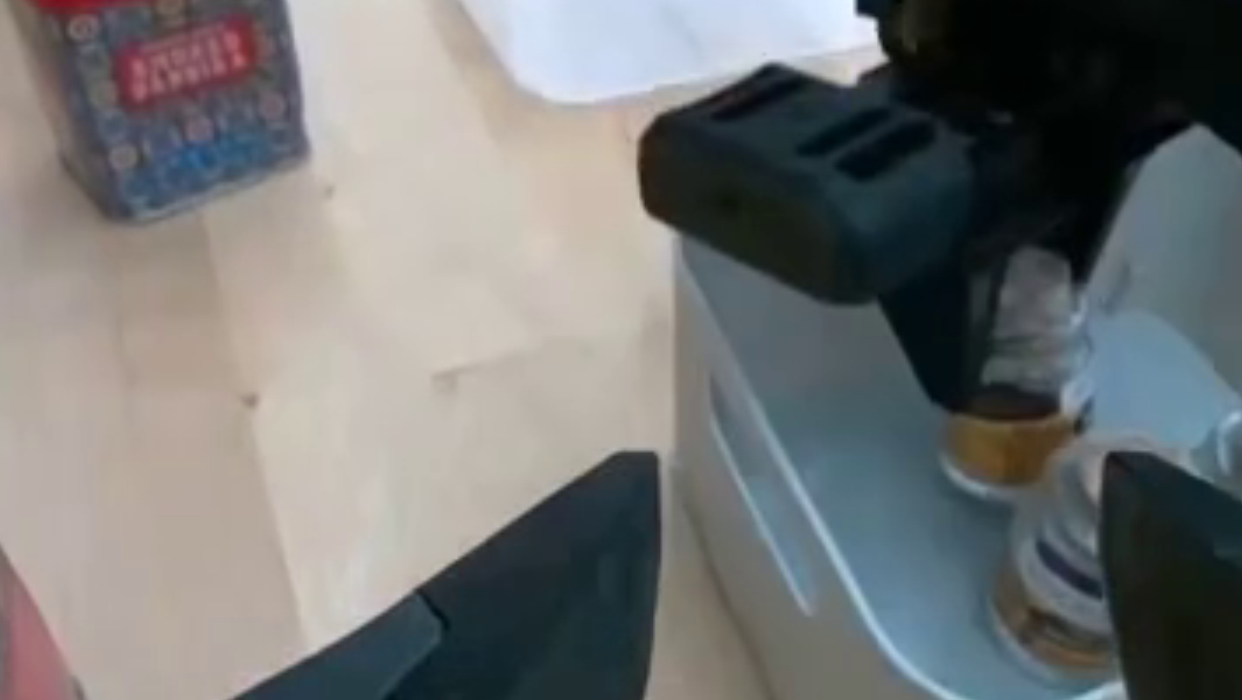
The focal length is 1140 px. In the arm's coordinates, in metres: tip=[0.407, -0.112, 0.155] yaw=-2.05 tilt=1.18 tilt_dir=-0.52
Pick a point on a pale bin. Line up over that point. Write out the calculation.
Pale bin: pixel (802, 579)
Going straight down, the gripper lands: below the picture
Error right in the picture ~ 0.006 m
Error up in the picture ~ 0.057 m
Picture right, in the arm's axes = (cos(yaw), sin(yaw)) = (cos(-2.05), sin(-2.05)) = (-0.461, -0.887)
Picture up, in the arm's axes = (-sin(yaw), cos(yaw)) = (0.887, -0.461)
Move = error right * picture right + error up * picture up = 0.006 * (-0.461, -0.887) + 0.057 * (0.887, -0.461) = (0.048, -0.032) m
Goal = tip + move = (0.407, -0.112) + (0.048, -0.032) = (0.455, -0.144) m
Length of the move = sqrt(0.048**2 + (-0.032)**2) = 0.058 m
Already lined up (within 0.02 m)? 0.058 >= 0.02, so no
